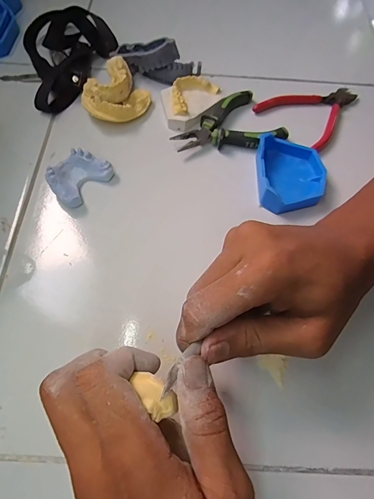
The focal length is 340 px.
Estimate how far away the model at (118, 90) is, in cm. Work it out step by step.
Endpoints: (107, 61), (145, 112)
Actual size ~ 6.9 cm
Size in pixels = sqrt((145 - 107)**2 + (112 - 61)**2) = 64 px
Distance from the camera = focal length * actual size / size in pixels = 340 * 6.9 / 64 = 36.7 cm
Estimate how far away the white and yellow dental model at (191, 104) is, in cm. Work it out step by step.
Endpoints: (161, 98), (221, 98)
Actual size ~ 6.6 cm
Size in pixels = 221 - 161 = 60 px
Distance from the camera = focal length * actual size / size in pixels = 340 * 6.6 / 60 = 37.4 cm
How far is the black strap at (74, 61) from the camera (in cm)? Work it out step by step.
Endpoints: (104, 21), (34, 106)
Actual size ~ 13.0 cm
Size in pixels = sqrt((104 - 34)**2 + (106 - 21)**2) = 110 px
Distance from the camera = focal length * actual size / size in pixels = 340 * 13.0 / 110 = 40.2 cm
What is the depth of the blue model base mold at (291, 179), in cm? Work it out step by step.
Endpoints: (276, 137), (276, 214)
Actual size ~ 7.5 cm
Size in pixels = 214 - 137 = 77 px
Distance from the camera = focal length * actual size / size in pixels = 340 * 7.5 / 77 = 33.1 cm
